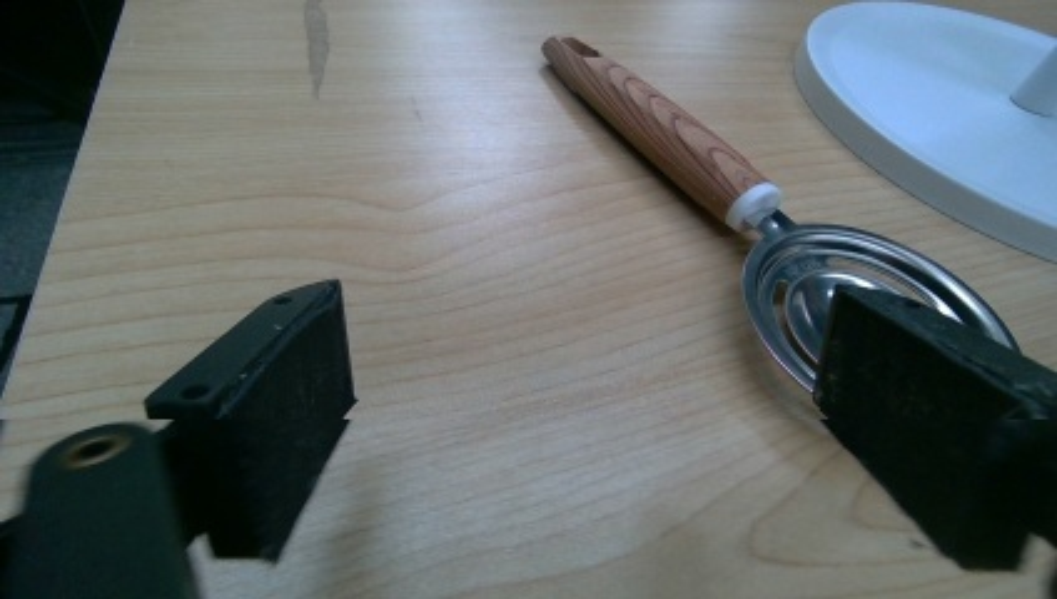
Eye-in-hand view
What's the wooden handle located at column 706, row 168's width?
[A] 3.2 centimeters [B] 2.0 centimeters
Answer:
B
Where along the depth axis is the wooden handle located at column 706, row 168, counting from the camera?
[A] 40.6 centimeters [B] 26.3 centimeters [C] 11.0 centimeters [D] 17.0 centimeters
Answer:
D
